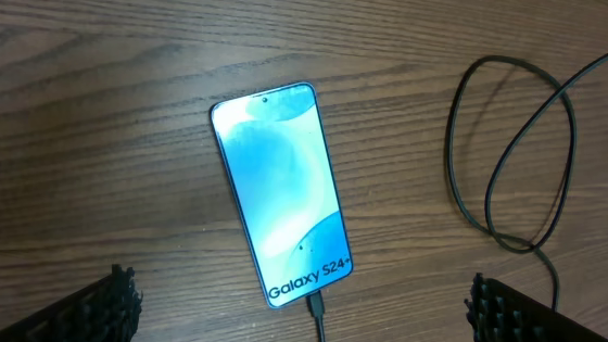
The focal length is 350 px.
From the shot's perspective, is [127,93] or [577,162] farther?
[577,162]

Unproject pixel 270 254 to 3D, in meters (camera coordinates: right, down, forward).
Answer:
(-0.024, 0.061, 0.260)

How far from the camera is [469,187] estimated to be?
1.106 ft

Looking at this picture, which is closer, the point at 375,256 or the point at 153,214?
the point at 153,214

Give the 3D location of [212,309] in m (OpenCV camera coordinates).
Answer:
(-0.067, 0.101, 0.258)

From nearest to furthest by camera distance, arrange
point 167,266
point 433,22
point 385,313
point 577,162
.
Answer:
point 167,266
point 433,22
point 385,313
point 577,162

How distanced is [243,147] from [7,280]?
15.9 cm

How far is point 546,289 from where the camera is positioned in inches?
16.12

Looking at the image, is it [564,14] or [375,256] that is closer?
[375,256]

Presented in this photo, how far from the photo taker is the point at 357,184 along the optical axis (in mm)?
288

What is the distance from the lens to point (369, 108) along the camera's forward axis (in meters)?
0.282

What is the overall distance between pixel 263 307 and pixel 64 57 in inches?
8.41

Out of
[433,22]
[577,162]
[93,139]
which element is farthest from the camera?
[577,162]

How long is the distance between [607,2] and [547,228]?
0.254m

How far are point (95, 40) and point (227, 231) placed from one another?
146mm

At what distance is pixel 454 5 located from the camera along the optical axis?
0.980ft

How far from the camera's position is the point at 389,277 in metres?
0.316

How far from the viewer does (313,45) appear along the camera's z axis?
256 mm

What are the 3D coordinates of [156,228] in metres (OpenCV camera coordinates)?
(-0.098, 0.038, 0.234)

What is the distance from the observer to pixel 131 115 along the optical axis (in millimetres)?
219

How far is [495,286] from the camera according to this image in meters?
0.087

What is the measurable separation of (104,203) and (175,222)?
44 mm

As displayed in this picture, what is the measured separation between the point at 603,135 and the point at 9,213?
1.849ft
